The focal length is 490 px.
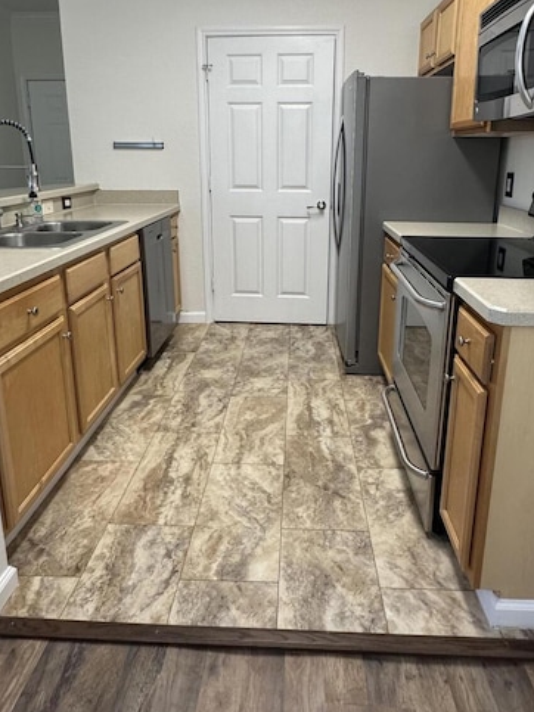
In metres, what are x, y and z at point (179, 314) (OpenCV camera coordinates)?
(-0.67, -0.36, 3.76)

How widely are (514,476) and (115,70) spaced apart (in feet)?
11.1

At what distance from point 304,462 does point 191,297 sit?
6.43ft

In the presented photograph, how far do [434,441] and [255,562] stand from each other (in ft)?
2.28

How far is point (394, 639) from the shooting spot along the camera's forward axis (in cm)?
145

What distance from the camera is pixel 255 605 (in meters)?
1.57

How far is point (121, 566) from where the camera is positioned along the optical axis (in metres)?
1.71

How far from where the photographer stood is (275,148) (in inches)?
127

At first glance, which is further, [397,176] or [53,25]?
[53,25]

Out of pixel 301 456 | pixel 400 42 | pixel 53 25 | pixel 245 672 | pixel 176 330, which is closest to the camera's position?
pixel 245 672

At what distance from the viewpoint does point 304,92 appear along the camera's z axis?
3077 mm

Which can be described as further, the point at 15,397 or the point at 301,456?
the point at 301,456

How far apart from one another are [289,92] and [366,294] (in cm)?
157

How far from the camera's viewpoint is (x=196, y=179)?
337 centimetres

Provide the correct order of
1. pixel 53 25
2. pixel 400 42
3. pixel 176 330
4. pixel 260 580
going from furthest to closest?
pixel 53 25
pixel 176 330
pixel 400 42
pixel 260 580

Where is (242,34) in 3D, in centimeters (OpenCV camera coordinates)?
(-16, -219, 296)

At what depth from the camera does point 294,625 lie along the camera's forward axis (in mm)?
1504

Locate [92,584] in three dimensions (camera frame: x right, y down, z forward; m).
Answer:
(-0.53, 0.66, 1.65)

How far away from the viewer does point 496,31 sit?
1604mm

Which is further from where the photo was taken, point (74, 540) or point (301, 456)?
point (301, 456)

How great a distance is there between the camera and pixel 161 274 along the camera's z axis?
10.1 ft

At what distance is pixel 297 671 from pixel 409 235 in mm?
1647

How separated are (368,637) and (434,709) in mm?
210
